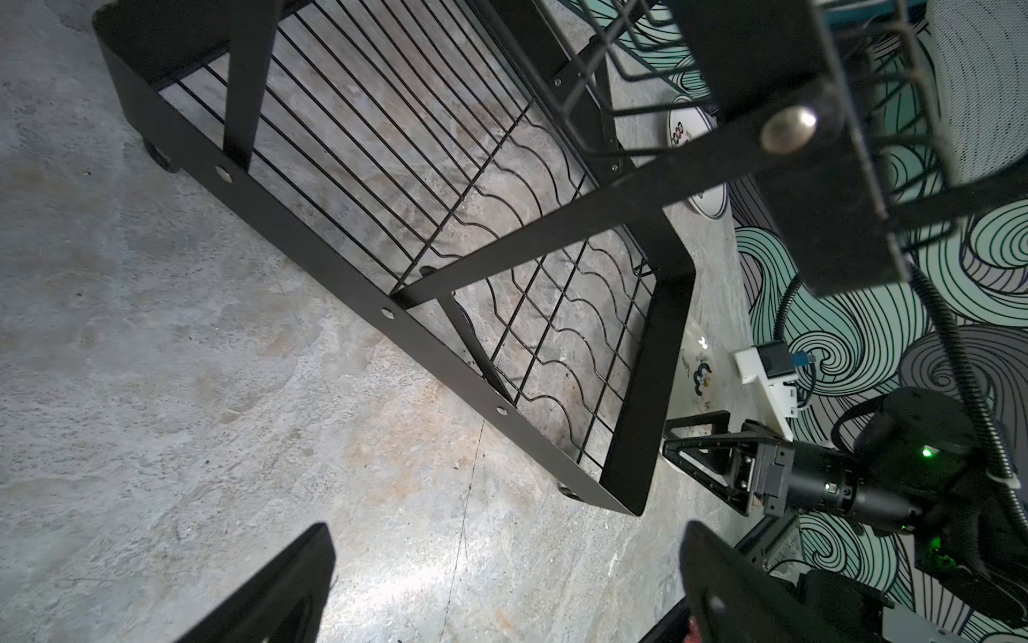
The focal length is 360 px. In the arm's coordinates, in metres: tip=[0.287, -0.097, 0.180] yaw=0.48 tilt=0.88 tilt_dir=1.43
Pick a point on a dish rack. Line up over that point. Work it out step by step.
Dish rack: pixel (405, 132)
Going straight down, the gripper lands at: (344, 466)
Gap right in the picture ≈ 0.021 m
Gap up in the picture ≈ 0.233 m
Picture right, in the arm's axes = (cos(yaw), sin(yaw)) = (cos(0.48), sin(0.48)) = (0.887, 0.462)
Picture up, in the arm's axes = (-sin(yaw), cos(yaw)) = (-0.462, 0.887)
Move = gap right * picture right + gap up * picture up = 0.021 * (0.887, 0.462) + 0.233 * (-0.462, 0.887) = (-0.089, 0.216) m
Goal = tip + move = (0.287, -0.097) + (-0.089, 0.216) = (0.198, 0.119) m
Distance to move = sqrt((-0.089)^2 + 0.216^2) = 0.234 m
Lined up before moving (within 0.02 m)? 0.234 >= 0.02, so no
